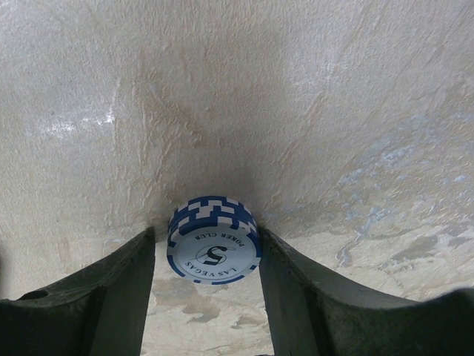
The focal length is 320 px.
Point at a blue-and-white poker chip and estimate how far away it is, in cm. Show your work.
Pixel: (213, 250)
Opposite edges: (168, 240), (258, 240)
Size in pixels = 258 - 168 = 90 px
Actual size ≈ 3.7 cm
Distance = focal length · actual size / size in pixels = 320 · 3.7 / 90 = 13.2 cm
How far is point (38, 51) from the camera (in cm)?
10.0
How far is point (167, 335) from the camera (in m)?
0.206
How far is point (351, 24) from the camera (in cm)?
9.7
